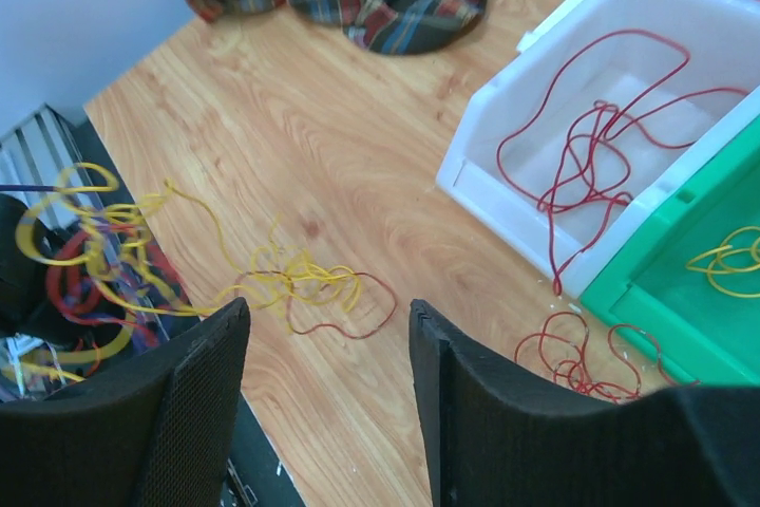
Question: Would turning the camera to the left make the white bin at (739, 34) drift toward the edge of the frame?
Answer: yes

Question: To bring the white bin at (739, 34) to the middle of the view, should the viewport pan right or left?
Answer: right

